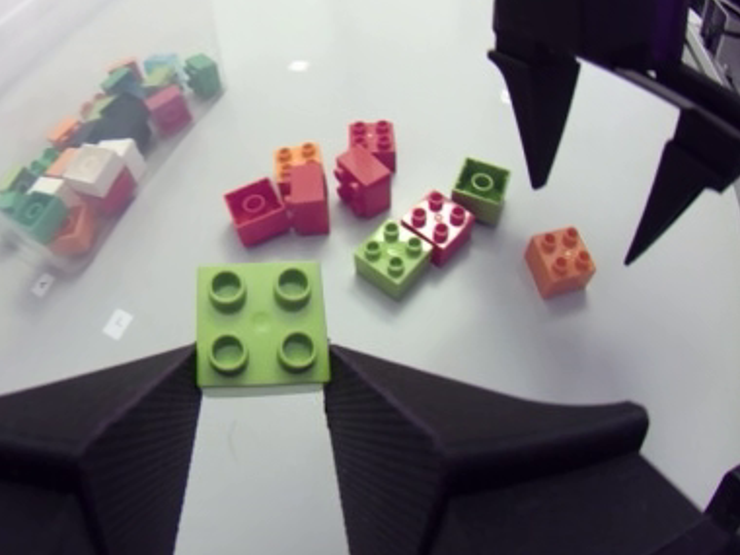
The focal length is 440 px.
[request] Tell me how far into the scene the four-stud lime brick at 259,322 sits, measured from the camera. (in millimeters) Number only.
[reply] 100
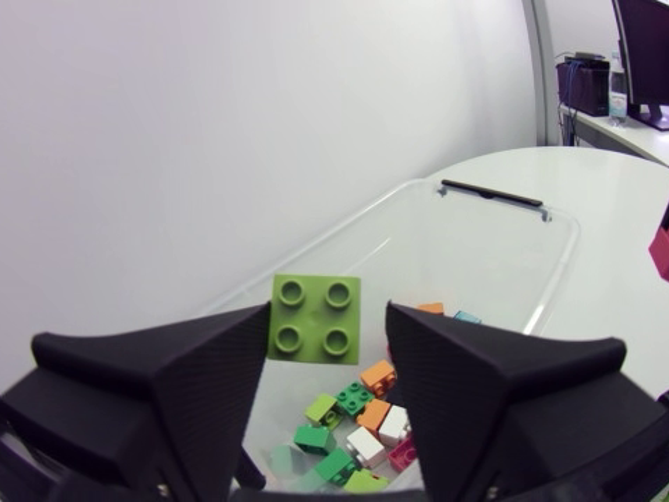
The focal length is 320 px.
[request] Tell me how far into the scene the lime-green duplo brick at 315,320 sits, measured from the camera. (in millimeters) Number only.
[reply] 100
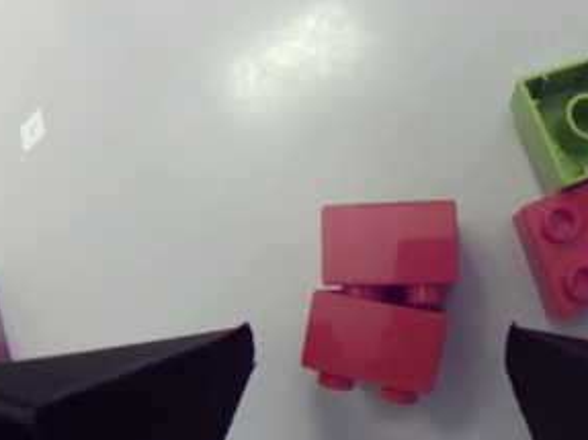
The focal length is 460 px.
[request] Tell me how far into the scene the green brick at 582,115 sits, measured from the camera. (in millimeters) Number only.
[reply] 109
